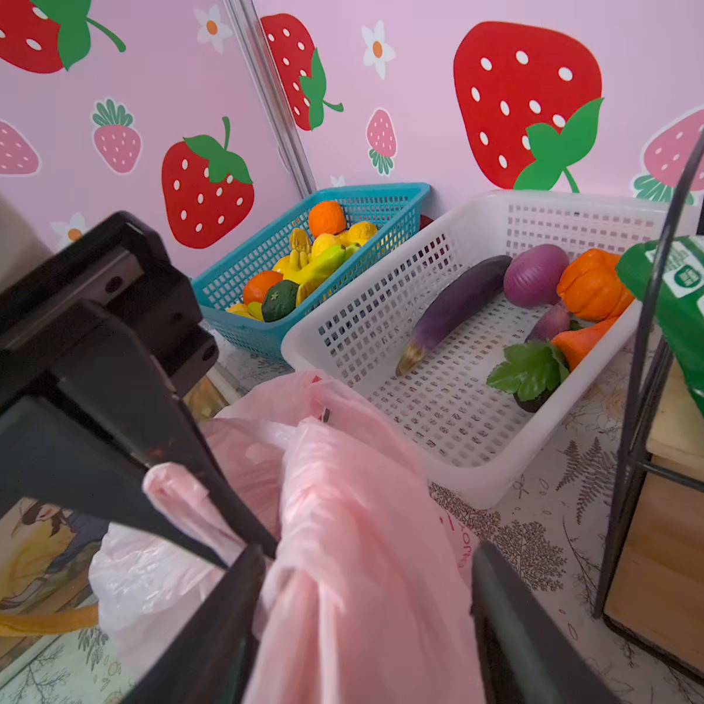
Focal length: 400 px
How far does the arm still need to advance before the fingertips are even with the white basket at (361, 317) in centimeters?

The remaining forward travel before the fingers are even with the white basket at (361, 317) is 35 centimetres.

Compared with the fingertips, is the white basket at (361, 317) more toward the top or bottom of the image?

The white basket at (361, 317) is closer to the top edge than the fingertips.

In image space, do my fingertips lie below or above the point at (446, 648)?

The fingertips appear above the point at (446, 648) in the picture.

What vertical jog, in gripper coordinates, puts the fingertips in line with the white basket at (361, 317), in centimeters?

For the arm to point straight at the white basket at (361, 317), its up/down shift in the end effector's frame is 9 centimetres down.

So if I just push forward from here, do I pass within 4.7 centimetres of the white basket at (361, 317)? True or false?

false

